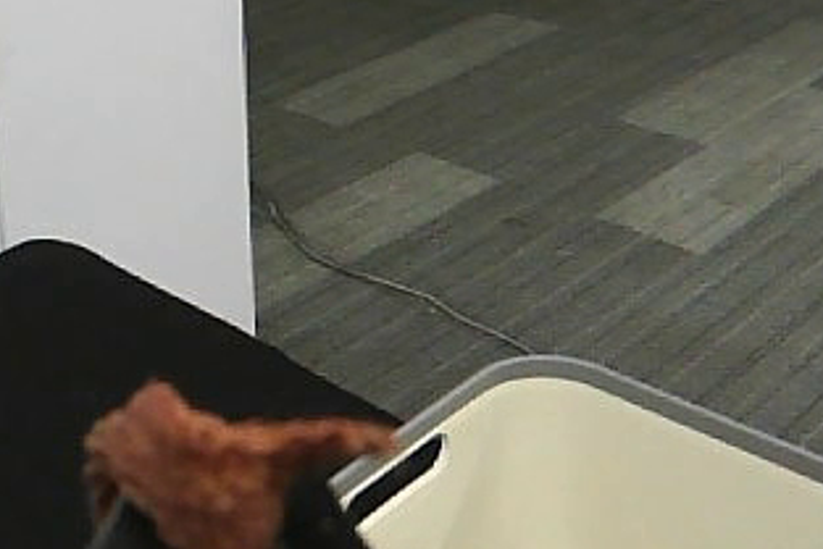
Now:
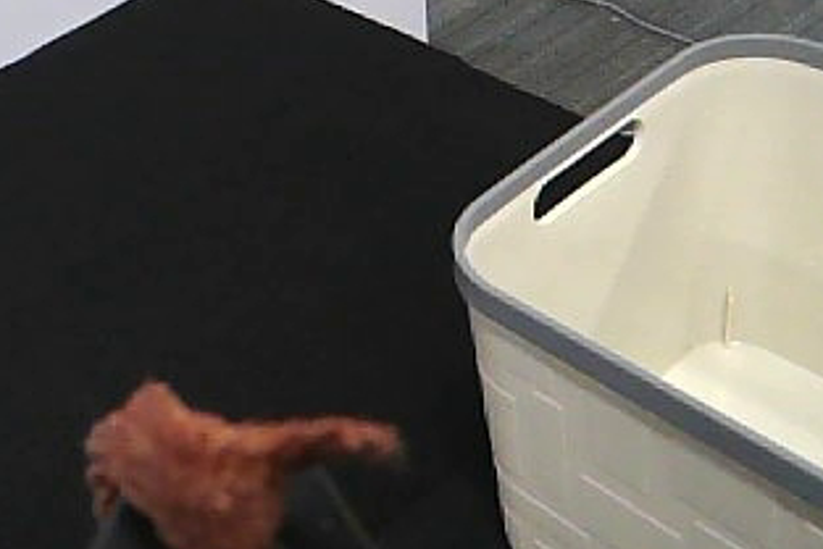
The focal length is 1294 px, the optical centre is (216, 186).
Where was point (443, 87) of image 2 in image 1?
[267, 383]
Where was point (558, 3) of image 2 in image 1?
[381, 293]
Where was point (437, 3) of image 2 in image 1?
[266, 285]
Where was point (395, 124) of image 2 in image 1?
hidden
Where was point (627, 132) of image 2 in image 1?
[433, 445]
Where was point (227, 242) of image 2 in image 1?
[38, 537]
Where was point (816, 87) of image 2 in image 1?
[606, 410]
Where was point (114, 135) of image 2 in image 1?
out of view
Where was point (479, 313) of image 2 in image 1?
out of view
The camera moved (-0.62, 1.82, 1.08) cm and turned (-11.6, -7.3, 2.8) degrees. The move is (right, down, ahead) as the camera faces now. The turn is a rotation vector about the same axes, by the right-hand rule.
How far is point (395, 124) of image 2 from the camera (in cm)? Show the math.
Same point in image 1: hidden, so can't triangulate
Depth by eye ≈ 102.7 cm
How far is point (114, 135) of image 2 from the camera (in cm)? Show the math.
Same point in image 1: out of view, so can't triangulate
Depth by eye ≈ 108.3 cm
